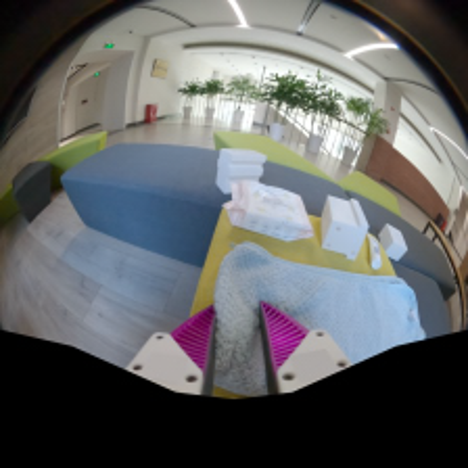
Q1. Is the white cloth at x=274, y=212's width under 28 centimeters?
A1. yep

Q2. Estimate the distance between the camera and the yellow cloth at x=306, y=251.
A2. 29.2 centimeters

